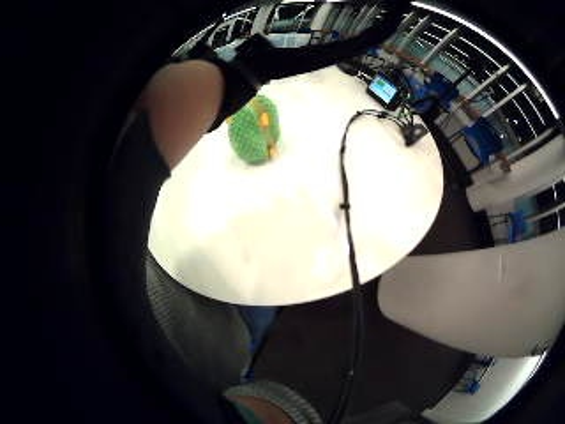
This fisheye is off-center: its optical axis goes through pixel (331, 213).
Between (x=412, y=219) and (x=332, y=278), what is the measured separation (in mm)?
201

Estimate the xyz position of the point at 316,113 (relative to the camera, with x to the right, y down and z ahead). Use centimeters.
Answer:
(-3.8, -26.1, 32.1)

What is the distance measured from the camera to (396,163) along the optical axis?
0.322 m

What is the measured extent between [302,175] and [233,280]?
201 mm

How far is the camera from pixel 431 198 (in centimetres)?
31.3

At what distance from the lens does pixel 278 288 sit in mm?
169

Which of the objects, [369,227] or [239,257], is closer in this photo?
[239,257]

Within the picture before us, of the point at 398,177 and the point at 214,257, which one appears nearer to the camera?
the point at 214,257

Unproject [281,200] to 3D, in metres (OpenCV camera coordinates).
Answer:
(-0.078, -0.021, 0.220)

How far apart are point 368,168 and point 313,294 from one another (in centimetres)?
25.7

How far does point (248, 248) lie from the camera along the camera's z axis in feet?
0.595

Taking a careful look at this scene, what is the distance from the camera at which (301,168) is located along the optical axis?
9.85 inches

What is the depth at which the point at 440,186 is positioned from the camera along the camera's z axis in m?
0.340

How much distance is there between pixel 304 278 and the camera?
18.2 centimetres

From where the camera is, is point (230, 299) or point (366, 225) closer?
point (230, 299)

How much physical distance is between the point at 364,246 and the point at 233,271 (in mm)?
201

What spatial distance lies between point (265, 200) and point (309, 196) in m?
0.072

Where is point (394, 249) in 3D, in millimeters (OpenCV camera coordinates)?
(110, 63, 232)

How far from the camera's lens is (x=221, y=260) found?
16.5 centimetres

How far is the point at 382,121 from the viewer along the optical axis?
37.2 cm

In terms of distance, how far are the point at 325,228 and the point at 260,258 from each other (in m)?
0.106
